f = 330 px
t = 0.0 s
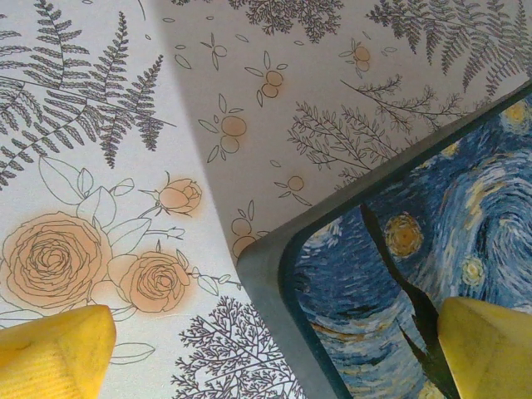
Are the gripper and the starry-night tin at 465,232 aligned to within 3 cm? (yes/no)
no

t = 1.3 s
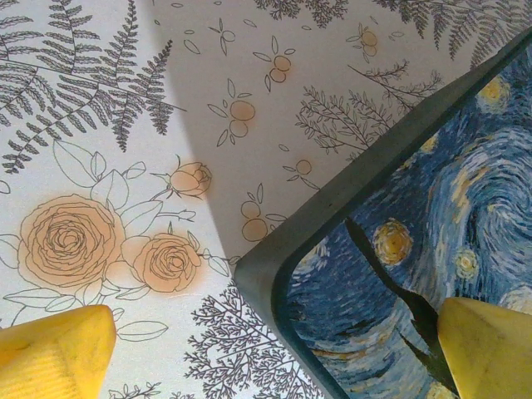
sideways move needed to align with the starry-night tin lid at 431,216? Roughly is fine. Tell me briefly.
Close to 5 cm to the right.

